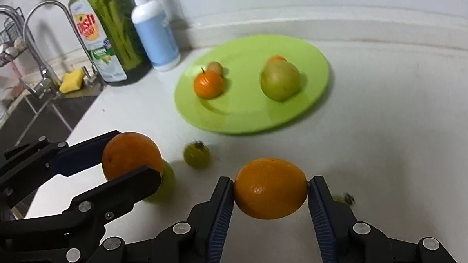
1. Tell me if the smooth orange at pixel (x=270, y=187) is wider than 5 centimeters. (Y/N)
N.
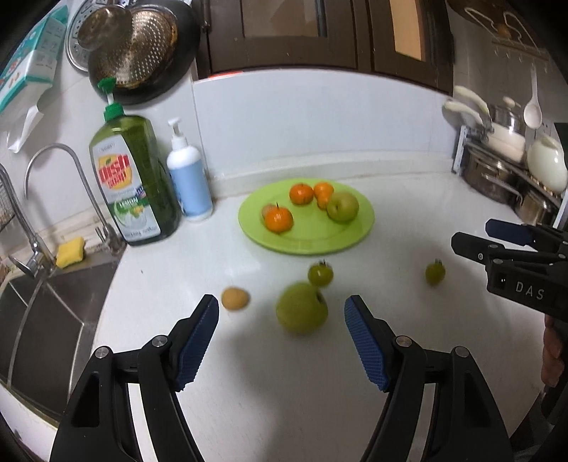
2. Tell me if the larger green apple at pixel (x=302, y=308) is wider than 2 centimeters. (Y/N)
Y.
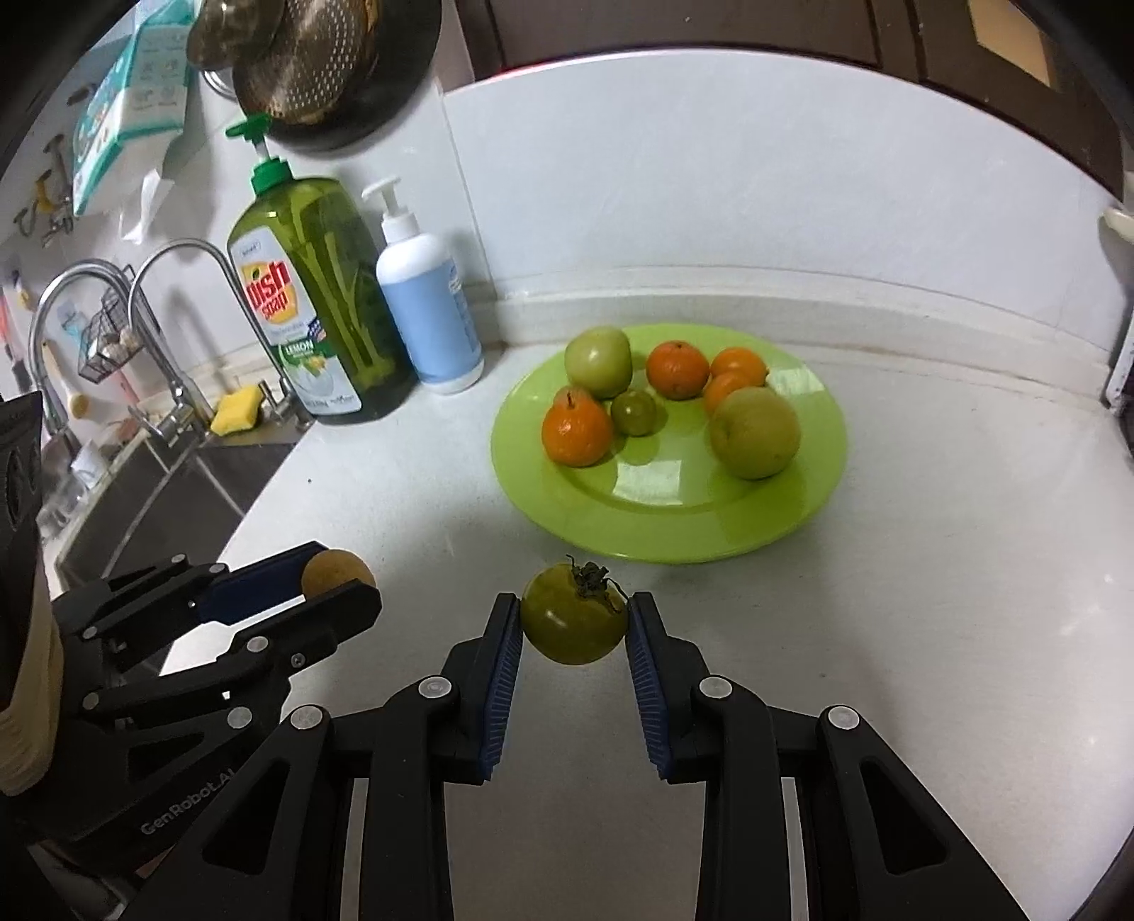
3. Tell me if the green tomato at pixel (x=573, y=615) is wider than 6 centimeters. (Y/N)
N.
